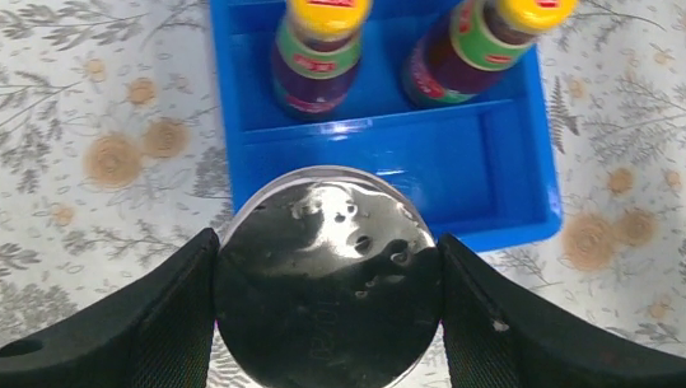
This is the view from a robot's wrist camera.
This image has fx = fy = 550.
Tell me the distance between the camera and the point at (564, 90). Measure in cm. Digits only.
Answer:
42.9
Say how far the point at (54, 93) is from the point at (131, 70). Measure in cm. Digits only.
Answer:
5.7
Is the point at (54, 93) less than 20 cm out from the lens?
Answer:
No
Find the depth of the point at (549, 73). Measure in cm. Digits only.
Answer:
42.8
